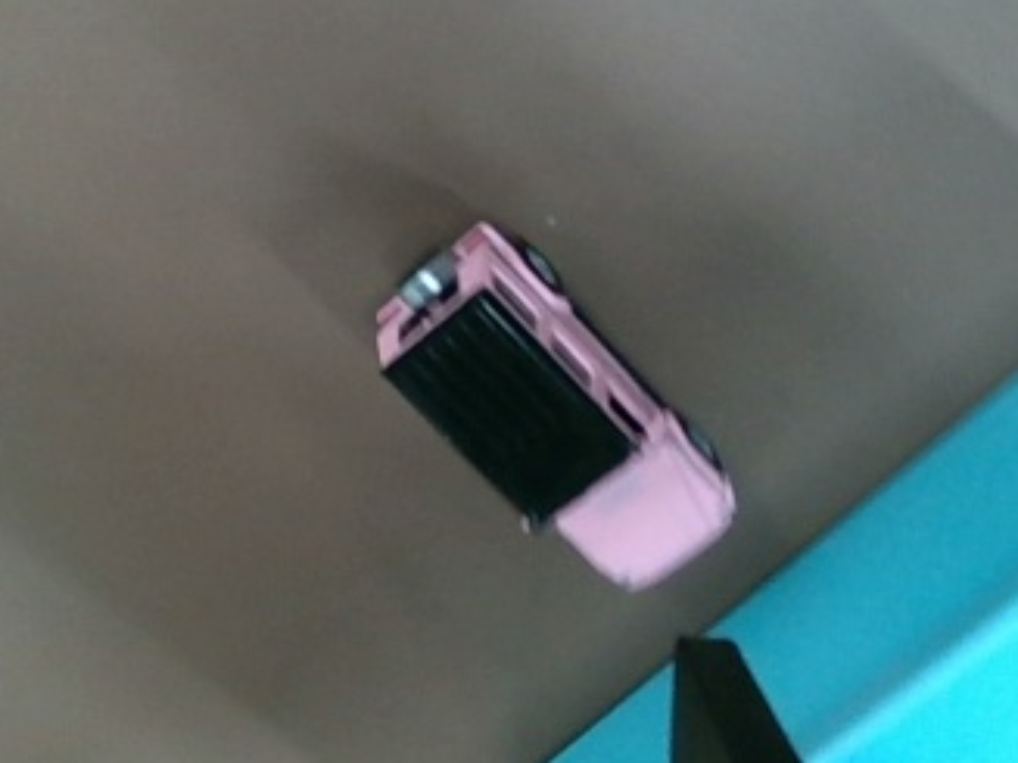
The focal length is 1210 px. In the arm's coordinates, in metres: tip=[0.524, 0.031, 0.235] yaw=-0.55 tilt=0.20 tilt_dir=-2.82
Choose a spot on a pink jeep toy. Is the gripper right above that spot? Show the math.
Pink jeep toy: pixel (480, 337)
Spot straight below the gripper: (465, 212)
Gap right in the image ≈ 0.009 m
Gap up in the image ≈ -0.021 m
Image right, in the arm's axes = (cos(yaw), sin(yaw)) = (cos(-0.55), sin(-0.55)) = (0.853, -0.523)
Image up, in the arm's axes = (-sin(yaw), cos(yaw)) = (0.523, 0.853)
Move = gap right × image right + gap up × image up = 0.009 × (0.853, -0.523) + (-0.021) × (0.523, 0.853) = (-0.003, -0.023) m
Target = tip + move = (0.524, 0.031) + (-0.003, -0.023) = (0.521, 0.008) m
Distance to move = √((-0.003)² + (-0.023)²) = 0.023 m
Lined up (within 0.02 m)? 0.023 ≥ 0.02, so no
